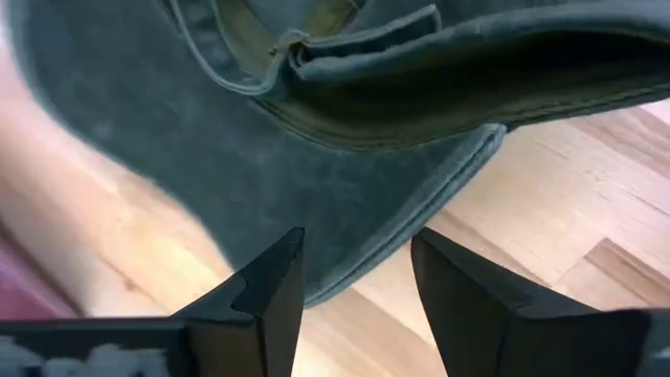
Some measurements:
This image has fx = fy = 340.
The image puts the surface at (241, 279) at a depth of 7.1 cm.
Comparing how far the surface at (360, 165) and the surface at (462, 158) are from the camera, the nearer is the surface at (462, 158).
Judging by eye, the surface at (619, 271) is 13.5 cm from the camera.
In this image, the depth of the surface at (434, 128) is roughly 12.5 cm.
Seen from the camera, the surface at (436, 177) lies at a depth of 12.6 cm.
